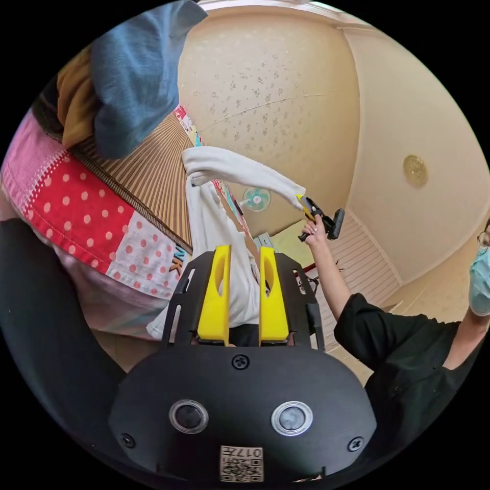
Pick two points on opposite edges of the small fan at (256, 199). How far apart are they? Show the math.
Real size: about 38.7 cm
Edge pixels: (243, 194), (269, 204)
Size in the image = sqrt((269 - 243)^2 + (204 - 194)^2) = 28 px
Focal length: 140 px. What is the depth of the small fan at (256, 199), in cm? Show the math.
Distance from the camera = focal length * real size / size in the image = 140 * 38.7 / 28 = 193.5 cm
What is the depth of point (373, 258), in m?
2.494
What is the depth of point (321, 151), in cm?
184.6
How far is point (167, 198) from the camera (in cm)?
24.6
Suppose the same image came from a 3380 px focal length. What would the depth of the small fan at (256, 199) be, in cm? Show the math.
Distance from the camera = focal length * real size / size in the image = 3380 * 38.7 / 28 = 4671.6 cm
